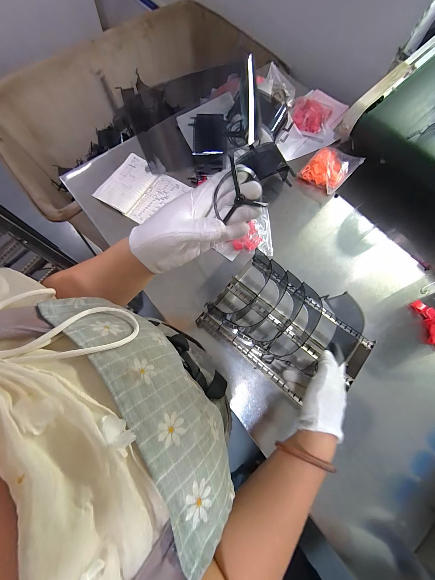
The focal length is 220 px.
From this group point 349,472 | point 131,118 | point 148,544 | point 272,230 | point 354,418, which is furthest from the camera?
point 131,118

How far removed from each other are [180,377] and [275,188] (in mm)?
593

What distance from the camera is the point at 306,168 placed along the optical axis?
63.7cm

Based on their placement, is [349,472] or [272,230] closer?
[272,230]

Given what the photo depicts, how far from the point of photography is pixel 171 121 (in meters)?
0.710

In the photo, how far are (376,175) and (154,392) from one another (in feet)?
2.854

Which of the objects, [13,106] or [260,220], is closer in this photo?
[260,220]

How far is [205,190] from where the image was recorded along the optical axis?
9.92 inches

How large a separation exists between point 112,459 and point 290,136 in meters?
0.848

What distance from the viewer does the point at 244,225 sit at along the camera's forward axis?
10.67 inches

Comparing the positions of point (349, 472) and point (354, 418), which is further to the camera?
point (354, 418)

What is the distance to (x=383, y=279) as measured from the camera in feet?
2.535

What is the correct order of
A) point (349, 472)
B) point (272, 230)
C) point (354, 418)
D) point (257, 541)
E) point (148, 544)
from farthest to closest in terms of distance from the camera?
point (354, 418)
point (349, 472)
point (272, 230)
point (257, 541)
point (148, 544)

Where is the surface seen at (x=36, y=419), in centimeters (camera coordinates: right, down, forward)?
(-11.9, 8.5, 14.5)

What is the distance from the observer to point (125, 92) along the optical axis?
1.125 m

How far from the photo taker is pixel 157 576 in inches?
5.44

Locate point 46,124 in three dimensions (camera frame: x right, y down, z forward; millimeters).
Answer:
(-850, -822, 1101)

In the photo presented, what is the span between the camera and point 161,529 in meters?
0.155

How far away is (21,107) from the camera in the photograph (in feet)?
3.321

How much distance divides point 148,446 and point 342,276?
0.562 m

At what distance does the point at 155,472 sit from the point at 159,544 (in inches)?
1.53

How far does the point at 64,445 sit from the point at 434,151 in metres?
0.895

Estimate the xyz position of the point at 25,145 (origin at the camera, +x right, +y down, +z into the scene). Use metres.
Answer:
(-0.950, -0.718, 1.100)
